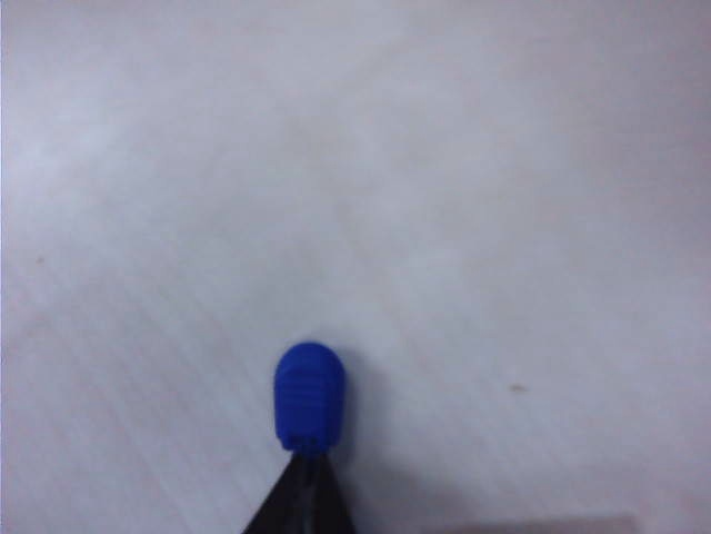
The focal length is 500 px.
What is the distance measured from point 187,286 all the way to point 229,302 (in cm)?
1.1

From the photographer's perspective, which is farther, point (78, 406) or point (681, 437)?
point (78, 406)

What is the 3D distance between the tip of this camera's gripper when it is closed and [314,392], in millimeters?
13

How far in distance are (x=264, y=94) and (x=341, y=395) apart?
0.214ft

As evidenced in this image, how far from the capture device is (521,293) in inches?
3.80

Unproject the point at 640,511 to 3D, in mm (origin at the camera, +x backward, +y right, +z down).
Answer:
(-92, 50, 44)

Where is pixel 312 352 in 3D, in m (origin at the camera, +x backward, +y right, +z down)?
(-0.099, -0.010, 0.017)

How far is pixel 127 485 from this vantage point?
0.378 ft

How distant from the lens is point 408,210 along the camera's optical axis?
101 mm

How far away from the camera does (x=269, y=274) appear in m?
0.11

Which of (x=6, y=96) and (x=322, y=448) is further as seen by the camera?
(x=6, y=96)

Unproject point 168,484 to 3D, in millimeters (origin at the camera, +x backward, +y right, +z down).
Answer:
(-113, -43, 49)

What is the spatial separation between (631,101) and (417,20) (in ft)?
0.14

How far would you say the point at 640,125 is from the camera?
0.09 meters

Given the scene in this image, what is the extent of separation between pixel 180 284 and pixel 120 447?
4.0 centimetres

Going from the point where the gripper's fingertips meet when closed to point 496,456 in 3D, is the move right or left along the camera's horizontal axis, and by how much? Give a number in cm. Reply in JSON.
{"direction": "right", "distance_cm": 3.5}

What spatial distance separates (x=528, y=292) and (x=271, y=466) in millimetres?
64

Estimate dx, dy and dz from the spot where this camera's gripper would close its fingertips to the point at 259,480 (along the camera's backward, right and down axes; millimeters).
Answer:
(-12, -13, 9)

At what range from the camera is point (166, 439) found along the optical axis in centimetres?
11.3

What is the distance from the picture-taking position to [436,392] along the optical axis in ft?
0.33

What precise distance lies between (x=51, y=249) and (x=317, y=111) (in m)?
0.07

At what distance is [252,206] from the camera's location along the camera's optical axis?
10.9cm

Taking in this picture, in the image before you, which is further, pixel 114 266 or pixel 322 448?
pixel 114 266

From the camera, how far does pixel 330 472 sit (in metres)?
0.09
